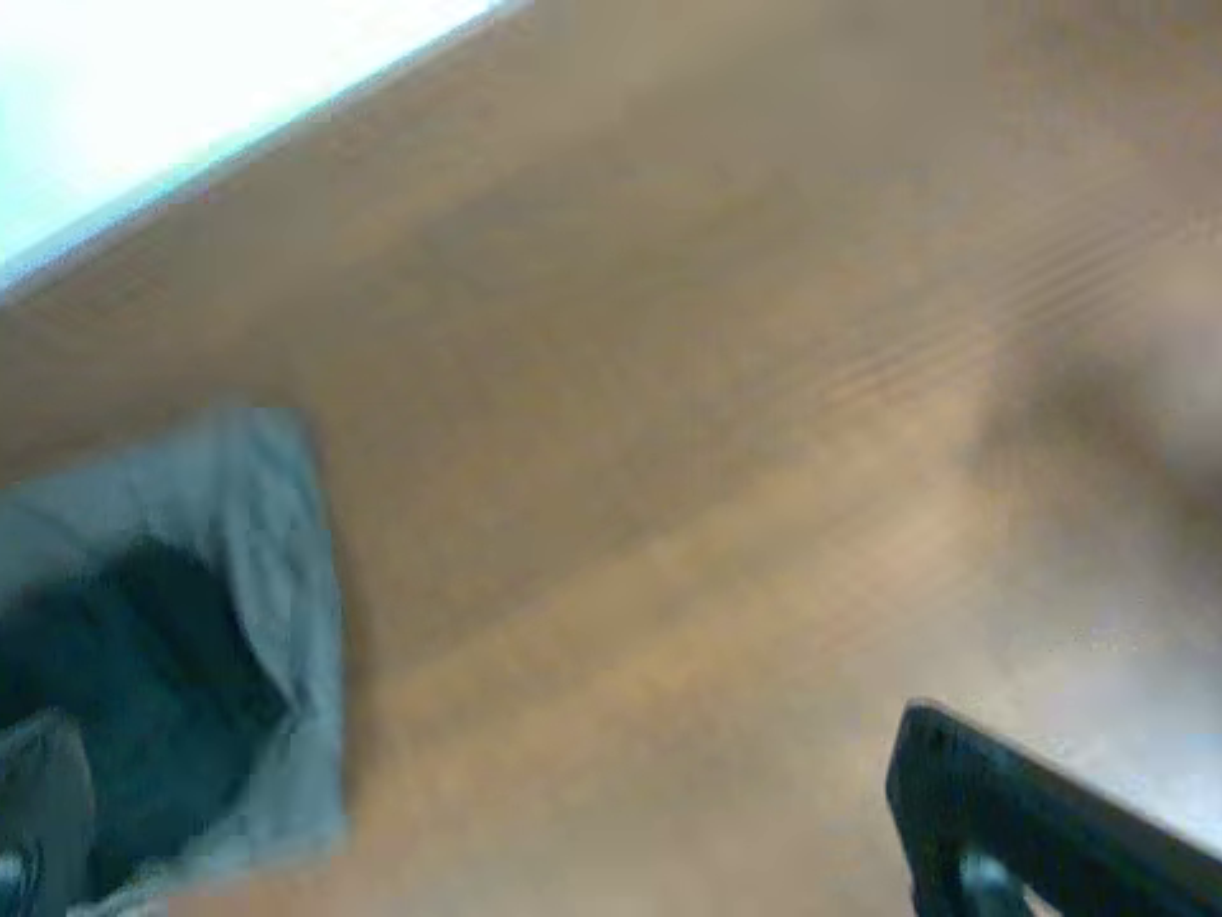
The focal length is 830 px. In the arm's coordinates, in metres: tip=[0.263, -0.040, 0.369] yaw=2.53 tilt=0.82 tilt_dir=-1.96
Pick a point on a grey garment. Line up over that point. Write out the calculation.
Grey garment: pixel (215, 487)
Where the gripper would land: (651, 755)
Error right in the image ≈ -0.250 m
Error up in the image ≈ 0.149 m
Image right, in the arm's axes = (cos(yaw), sin(yaw)) = (cos(2.53), sin(2.53)) = (-0.819, 0.574)
Image up, in the arm's axes = (-sin(yaw), cos(yaw)) = (-0.574, -0.819)
Move = error right × image right + error up × image up = -0.250 × (-0.819, 0.574) + 0.149 × (-0.574, -0.819) = (0.119, -0.266) m
New position = tip + move = (0.263, -0.040) + (0.119, -0.266) = (0.382, -0.306) m
Length of the move = √(0.119² + (-0.266)²) = 0.291 m
Already lined up (within 0.02 m)? 0.291 ≥ 0.02, so no
